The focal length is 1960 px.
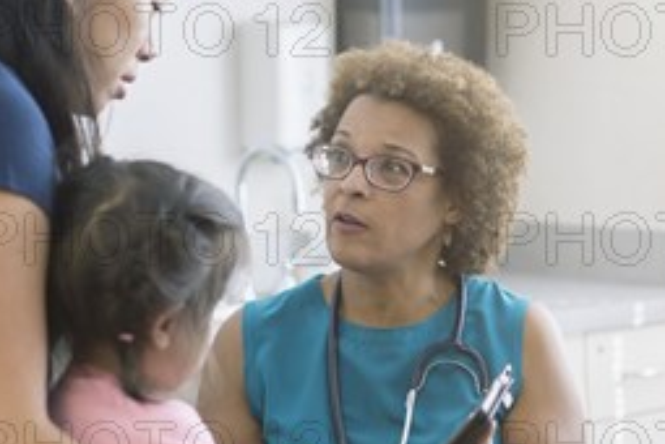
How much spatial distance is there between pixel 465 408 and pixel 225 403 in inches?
10.7

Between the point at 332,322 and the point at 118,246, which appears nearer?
the point at 118,246

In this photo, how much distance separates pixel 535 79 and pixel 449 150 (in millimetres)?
1810

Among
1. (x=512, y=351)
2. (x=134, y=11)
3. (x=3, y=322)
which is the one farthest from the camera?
(x=512, y=351)

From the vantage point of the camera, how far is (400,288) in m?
2.20

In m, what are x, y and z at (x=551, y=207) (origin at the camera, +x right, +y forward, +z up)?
(0.44, 3.98, 0.03)

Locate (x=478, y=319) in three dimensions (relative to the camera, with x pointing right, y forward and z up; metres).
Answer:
(0.16, 2.16, -0.11)

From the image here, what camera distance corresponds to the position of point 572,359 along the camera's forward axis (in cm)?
335

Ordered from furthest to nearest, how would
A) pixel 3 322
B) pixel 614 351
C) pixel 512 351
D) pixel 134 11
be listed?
pixel 614 351 > pixel 512 351 > pixel 134 11 > pixel 3 322

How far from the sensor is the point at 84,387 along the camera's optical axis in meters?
1.66

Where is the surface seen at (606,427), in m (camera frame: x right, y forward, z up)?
(0.48, 3.41, -0.36)

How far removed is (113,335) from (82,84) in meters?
0.25

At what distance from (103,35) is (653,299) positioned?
192 centimetres

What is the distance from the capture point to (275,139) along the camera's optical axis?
3604mm

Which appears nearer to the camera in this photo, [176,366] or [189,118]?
[176,366]

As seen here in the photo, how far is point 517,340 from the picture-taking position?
2141mm

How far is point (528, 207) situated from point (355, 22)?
0.56 meters

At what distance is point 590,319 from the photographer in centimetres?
337

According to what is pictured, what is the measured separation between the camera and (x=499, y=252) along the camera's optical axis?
7.43 ft

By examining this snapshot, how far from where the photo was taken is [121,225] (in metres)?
1.63

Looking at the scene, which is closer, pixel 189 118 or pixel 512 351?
pixel 512 351

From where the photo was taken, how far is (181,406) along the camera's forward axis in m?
1.69

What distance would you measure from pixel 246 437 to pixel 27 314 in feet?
2.24
